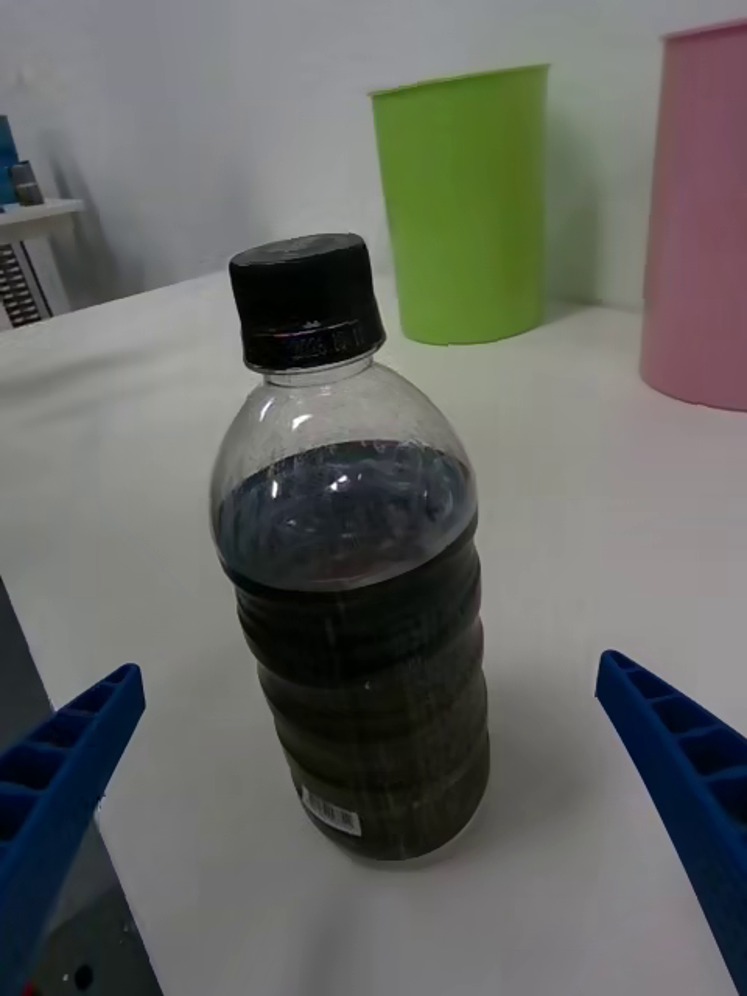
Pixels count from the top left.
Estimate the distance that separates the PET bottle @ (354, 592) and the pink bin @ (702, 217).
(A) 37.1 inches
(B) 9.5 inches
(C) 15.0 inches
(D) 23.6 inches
C
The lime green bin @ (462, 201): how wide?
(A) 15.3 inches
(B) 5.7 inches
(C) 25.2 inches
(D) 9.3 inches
B
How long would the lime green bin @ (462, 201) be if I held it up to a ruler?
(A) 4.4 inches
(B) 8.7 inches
B
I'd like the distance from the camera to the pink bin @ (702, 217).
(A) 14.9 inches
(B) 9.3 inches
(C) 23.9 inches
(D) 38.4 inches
A
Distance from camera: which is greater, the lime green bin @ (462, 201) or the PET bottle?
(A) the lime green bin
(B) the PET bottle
A
